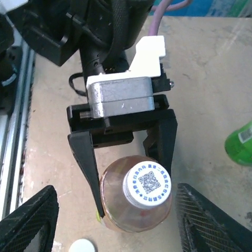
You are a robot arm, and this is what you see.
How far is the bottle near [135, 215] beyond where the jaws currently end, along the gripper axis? roughly 38 mm
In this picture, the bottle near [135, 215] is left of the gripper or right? right
